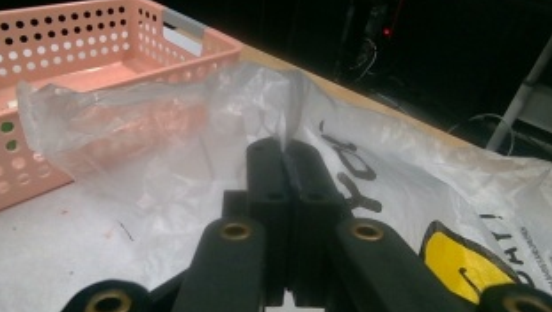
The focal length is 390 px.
Farther one, pixel <279, 261> or pixel <57, 31>?

pixel <57, 31>

What's the distance to pixel <513, 96> from the camera position?

58.4 inches

Depth estimate for pixel <499, 109>, please.

60.6 inches

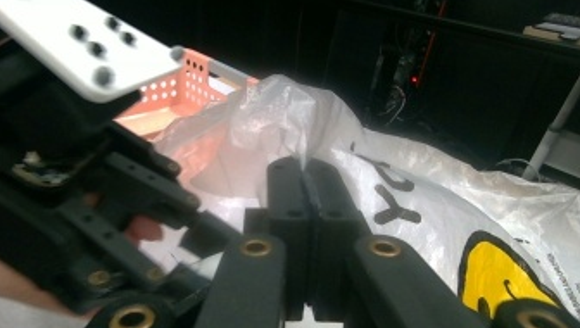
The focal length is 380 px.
Farther one, pixel <199, 220> or pixel <579, 137>?

pixel <579, 137>

What's the distance to pixel <251, 64> from the camera position?

56.9 inches

Depth estimate for pixel <375, 242>, please.

3.0 inches

